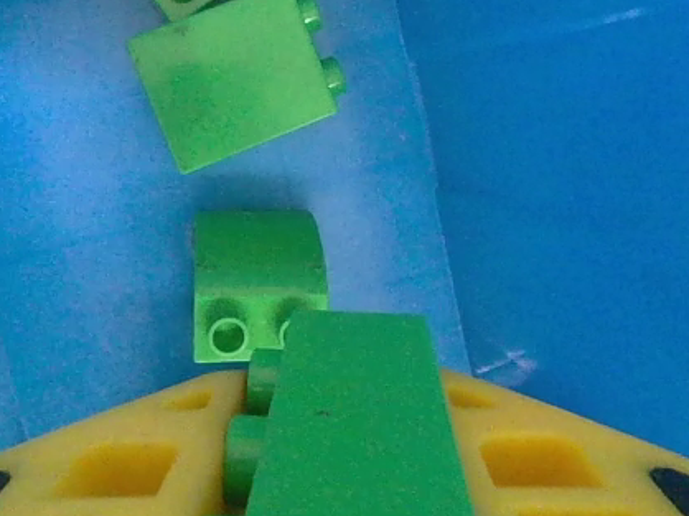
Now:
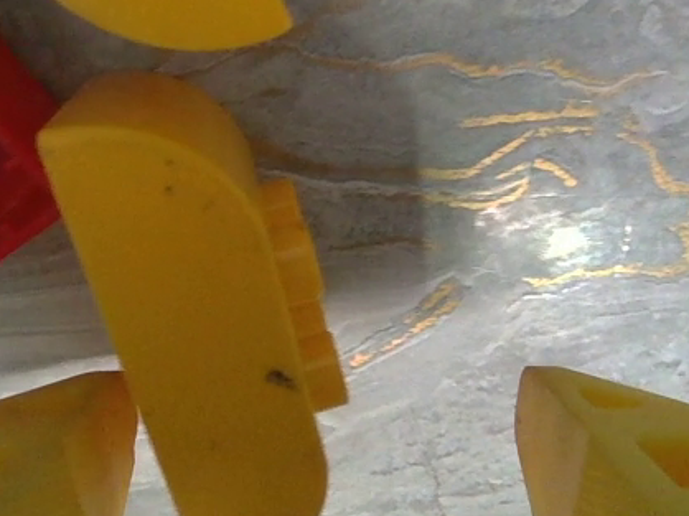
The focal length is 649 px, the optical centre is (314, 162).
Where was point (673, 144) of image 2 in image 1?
out of view
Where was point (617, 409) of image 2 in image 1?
on the gripper
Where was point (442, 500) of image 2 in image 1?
out of view
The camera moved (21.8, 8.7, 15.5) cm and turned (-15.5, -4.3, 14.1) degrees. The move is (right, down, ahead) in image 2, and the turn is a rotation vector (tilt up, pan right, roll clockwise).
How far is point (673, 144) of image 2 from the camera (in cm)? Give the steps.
Same point in image 1: out of view, so can't triangulate
Depth by eye ≈ 10.8 cm
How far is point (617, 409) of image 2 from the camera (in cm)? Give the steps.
Same point in image 1: it moves with the camera, so can't triangulate
Depth by eye ≈ 7.5 cm
